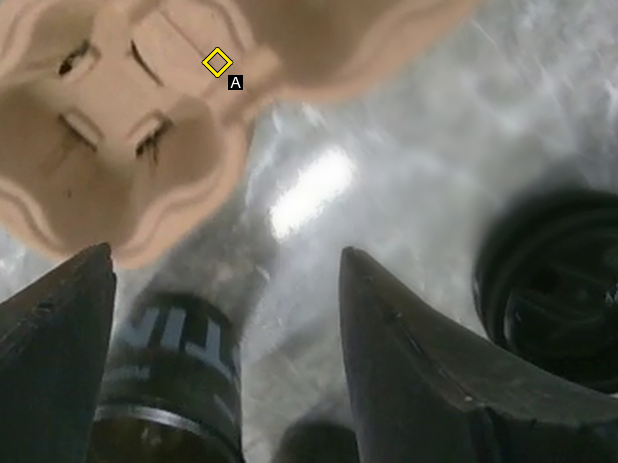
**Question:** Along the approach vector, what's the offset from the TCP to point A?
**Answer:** 0.098 metres

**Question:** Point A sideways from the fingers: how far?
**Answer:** 0.006 metres left

